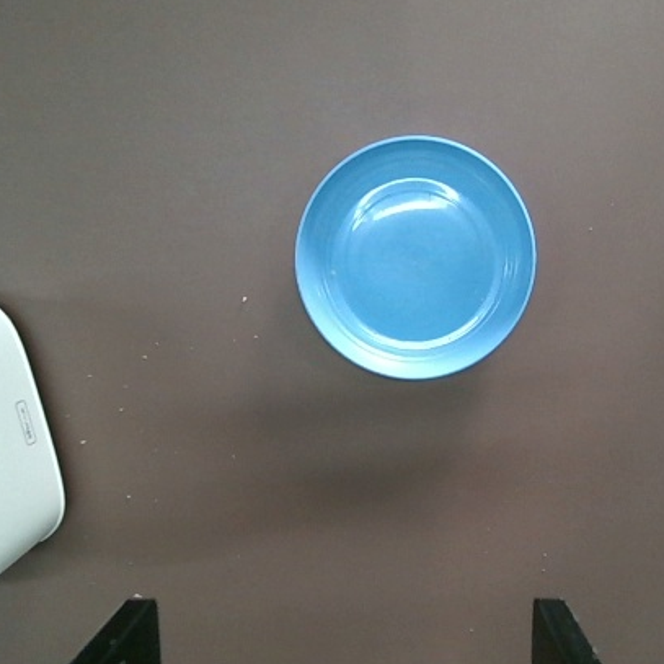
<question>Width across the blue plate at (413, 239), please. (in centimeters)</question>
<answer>around 19.7 centimeters</answer>
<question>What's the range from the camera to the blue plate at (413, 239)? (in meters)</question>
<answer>around 0.534 meters</answer>
